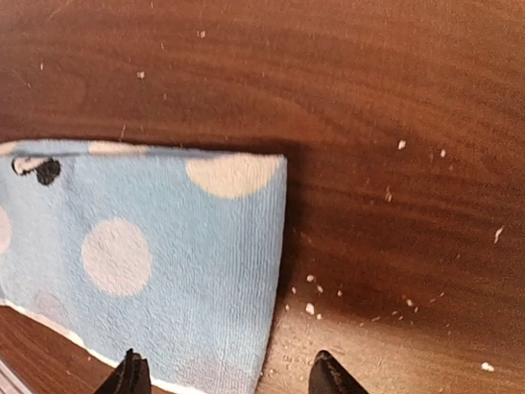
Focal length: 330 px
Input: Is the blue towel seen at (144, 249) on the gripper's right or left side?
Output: left
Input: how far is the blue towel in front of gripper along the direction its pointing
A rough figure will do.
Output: 0.08 m
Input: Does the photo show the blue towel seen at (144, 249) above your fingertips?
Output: yes
